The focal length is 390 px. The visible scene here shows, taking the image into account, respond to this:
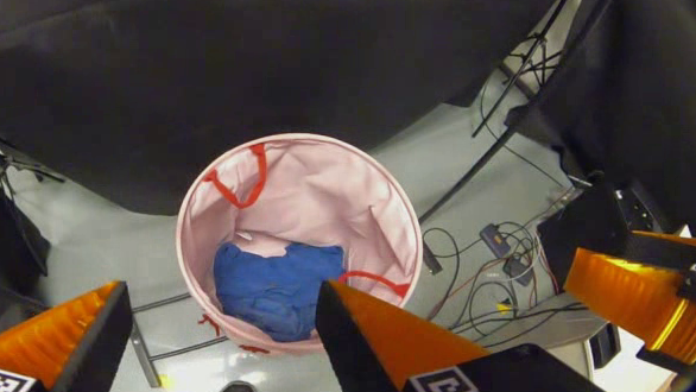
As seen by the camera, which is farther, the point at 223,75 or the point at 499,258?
the point at 499,258

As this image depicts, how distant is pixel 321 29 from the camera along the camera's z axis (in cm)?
58.8

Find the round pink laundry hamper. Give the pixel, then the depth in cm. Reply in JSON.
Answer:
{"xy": [367, 206], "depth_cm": 66.9}

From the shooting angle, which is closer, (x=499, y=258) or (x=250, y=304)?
(x=250, y=304)

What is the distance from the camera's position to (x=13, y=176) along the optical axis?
86.5 centimetres

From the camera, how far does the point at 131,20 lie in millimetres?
423

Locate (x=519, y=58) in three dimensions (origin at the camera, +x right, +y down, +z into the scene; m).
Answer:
(0.749, -0.573, 1.366)

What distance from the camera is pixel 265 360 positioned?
0.82 metres

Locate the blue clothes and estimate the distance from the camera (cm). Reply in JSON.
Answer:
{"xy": [279, 285], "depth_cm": 80.8}

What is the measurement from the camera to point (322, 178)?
0.70 meters

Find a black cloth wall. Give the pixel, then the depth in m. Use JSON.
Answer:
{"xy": [225, 4], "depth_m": 0.471}

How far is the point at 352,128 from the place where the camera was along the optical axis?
2.969 feet

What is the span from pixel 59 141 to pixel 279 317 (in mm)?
611

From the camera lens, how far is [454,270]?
107.4cm

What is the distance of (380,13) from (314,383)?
89.9cm

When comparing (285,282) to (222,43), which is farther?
(285,282)

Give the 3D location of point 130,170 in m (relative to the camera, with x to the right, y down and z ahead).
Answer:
(-0.465, -0.054, 0.718)

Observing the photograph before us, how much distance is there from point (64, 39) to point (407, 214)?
2.009 feet

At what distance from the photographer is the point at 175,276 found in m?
0.89

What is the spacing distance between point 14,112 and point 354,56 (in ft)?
2.11
